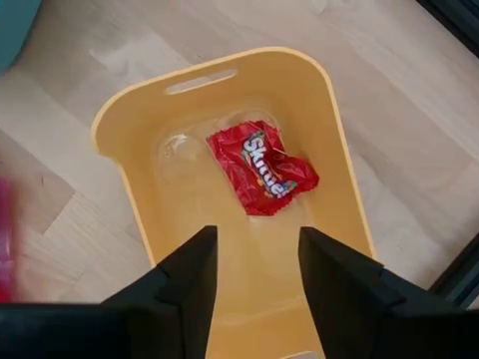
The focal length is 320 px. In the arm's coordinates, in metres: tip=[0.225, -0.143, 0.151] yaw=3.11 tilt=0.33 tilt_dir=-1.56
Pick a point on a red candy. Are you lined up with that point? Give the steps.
Red candy: pixel (271, 176)
Where the gripper would land: (247, 199)
Error right in the picture ≈ 0.018 m
Error up in the picture ≈ 0.019 m
Picture right, in the arm's axes = (cos(yaw), sin(yaw)) = (cos(3.11), sin(3.11)) = (-1.000, 0.032)
Picture up, in the arm's axes = (-sin(yaw), cos(yaw)) = (-0.032, -1.000)
Move = error right · picture right + error up · picture up = 0.018 · (-1.000, 0.032) + 0.019 · (-0.032, -1.000) = (-0.019, -0.018) m
Goal = tip + move = (0.225, -0.143) + (-0.019, -0.018) = (0.206, -0.161) m
Length of the move = √((-0.019)² + (-0.018)²) = 0.026 m
Lined up (within 0.02 m)? 0.026 ≥ 0.02, so no
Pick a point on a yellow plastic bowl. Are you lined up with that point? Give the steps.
Yellow plastic bowl: pixel (275, 84)
Where the gripper would land: (247, 199)
Error right in the picture ≈ 0.018 m
Error up in the picture ≈ 0.082 m
Picture right, in the arm's axes = (cos(yaw), sin(yaw)) = (cos(3.11), sin(3.11)) = (-1.000, 0.032)
Picture up, in the arm's axes = (-sin(yaw), cos(yaw)) = (-0.032, -1.000)
Move = error right · picture right + error up · picture up = 0.018 · (-1.000, 0.032) + 0.082 · (-0.032, -1.000) = (-0.021, -0.081) m
Goal = tip + move = (0.225, -0.143) + (-0.021, -0.081) = (0.204, -0.224) m
Length of the move = √((-0.021)² + (-0.081)²) = 0.084 m
Lined up (within 0.02 m)? 0.084 ≥ 0.02, so no
